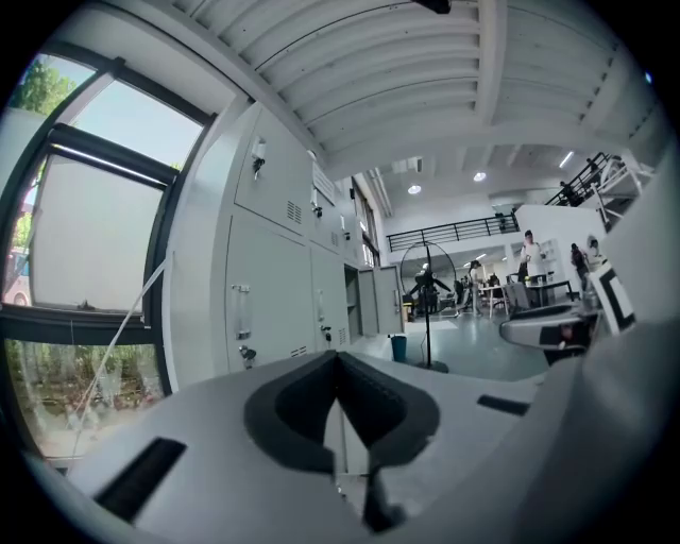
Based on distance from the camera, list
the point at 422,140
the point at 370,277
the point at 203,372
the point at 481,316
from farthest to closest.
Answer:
1. the point at 481,316
2. the point at 422,140
3. the point at 370,277
4. the point at 203,372

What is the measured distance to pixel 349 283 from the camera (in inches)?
42.52

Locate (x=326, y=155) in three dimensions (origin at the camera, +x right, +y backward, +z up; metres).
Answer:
(-0.135, -1.669, 1.396)

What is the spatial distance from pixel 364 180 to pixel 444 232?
369.6cm

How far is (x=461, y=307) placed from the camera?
4.018 metres

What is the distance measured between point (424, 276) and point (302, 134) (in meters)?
1.891

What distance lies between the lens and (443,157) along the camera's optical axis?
3826 mm

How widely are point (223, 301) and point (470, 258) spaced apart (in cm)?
671.4

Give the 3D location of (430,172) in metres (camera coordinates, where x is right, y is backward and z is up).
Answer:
(3.191, -4.539, 3.425)

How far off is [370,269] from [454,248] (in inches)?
233.31

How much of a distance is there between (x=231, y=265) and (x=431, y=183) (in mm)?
7129

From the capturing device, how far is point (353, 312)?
3.399 feet

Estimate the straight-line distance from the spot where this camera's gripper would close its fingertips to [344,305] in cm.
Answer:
64.2

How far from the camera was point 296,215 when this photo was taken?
1.634 feet

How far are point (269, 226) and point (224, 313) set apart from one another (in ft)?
0.774

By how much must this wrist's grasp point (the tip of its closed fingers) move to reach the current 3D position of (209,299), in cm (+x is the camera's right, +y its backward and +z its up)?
(-22.9, -12.1, 0.7)

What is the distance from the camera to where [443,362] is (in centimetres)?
163.4

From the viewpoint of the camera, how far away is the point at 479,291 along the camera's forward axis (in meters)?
3.736

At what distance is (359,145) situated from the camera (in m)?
1.534

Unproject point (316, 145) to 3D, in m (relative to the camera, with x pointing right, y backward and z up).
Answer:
(-0.234, -1.443, 1.361)

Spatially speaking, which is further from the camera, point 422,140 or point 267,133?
point 422,140

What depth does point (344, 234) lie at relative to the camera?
33.49 inches

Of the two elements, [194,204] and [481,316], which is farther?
[481,316]

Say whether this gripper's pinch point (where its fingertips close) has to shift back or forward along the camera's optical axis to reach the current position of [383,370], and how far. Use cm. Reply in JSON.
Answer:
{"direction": "back", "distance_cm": 3.3}

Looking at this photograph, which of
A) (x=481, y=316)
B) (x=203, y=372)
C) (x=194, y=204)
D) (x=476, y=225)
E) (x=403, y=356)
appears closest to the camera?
(x=203, y=372)

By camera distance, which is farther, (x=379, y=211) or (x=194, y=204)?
(x=379, y=211)

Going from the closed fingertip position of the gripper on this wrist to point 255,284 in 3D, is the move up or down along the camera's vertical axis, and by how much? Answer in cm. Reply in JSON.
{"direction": "up", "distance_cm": 2.7}
